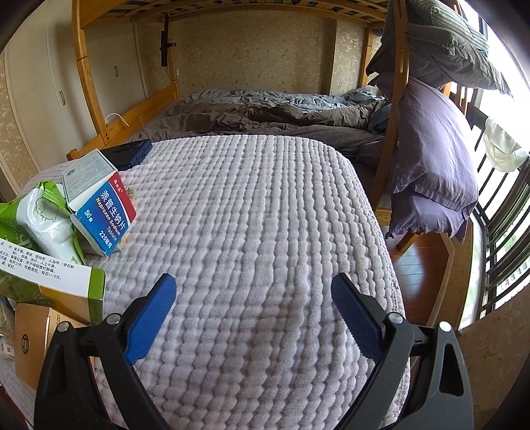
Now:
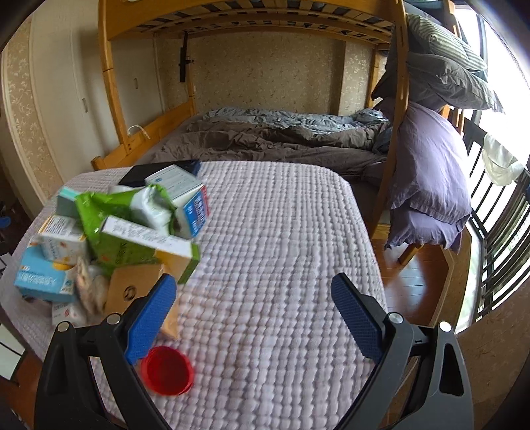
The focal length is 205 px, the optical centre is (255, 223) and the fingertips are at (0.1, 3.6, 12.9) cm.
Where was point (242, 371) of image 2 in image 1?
out of view
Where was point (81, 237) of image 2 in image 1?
out of view
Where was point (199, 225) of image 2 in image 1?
[117, 233]
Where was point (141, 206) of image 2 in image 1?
[26, 218]
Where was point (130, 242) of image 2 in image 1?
[11, 275]
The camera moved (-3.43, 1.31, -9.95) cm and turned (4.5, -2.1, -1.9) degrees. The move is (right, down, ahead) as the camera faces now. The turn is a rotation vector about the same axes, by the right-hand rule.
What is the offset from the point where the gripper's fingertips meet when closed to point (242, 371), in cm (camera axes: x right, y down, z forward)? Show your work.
Match in image 1: out of view, so can't triangulate
Depth ≈ 13.9 cm
Right of the camera ≈ -1.1 cm
Down from the camera ≈ 12.5 cm
Offset = (right, down, depth) − fingertips = (-1.1, 12.5, 13.9) − (0.1, 3.6, 12.9) = (-1.2, 8.9, 1.0) cm
Between the fingers? no
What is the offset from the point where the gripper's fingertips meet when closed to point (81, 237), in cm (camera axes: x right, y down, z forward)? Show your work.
Match in image 1: out of view, so can't triangulate
Depth ≈ 14.7 cm
Right of the camera ≈ -17.2 cm
Down from the camera ≈ 1.4 cm
Offset = (right, down, depth) − fingertips = (-17.2, 1.4, 14.7) − (0.1, 3.6, 12.9) = (-17.3, -2.2, 1.8) cm
Between the fingers? no
